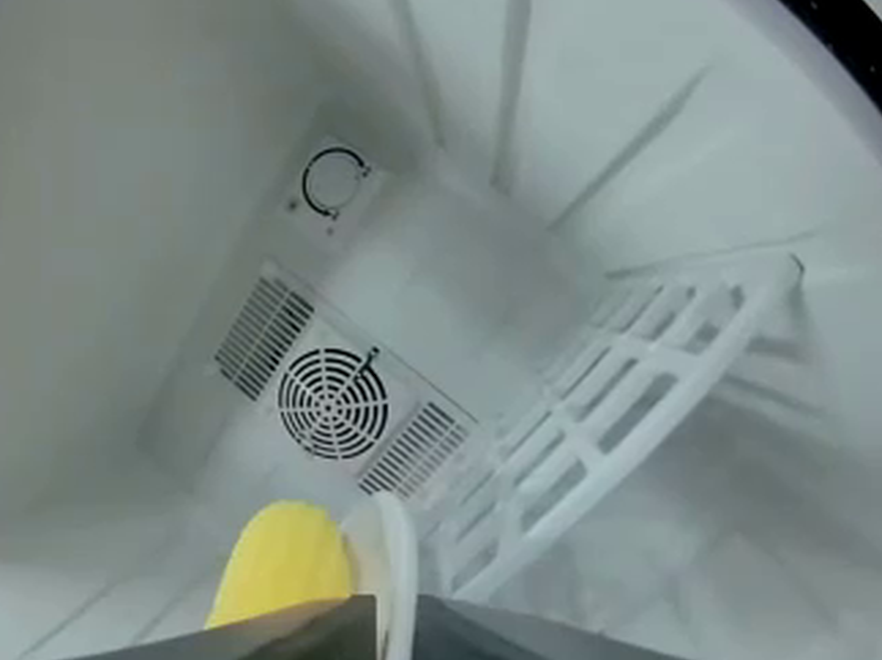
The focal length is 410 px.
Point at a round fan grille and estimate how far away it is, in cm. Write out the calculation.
Location: (331, 391)
Endpoints: (279, 405), (386, 405)
Span in pixels = 386 - 279 = 107 px
True span ≈ 7.8 cm
Distance = focal length × true span / span in pixels = 410 × 7.8 / 107 = 29.9 cm
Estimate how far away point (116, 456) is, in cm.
31.6
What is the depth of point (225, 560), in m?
0.319
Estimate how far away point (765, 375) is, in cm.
13.2
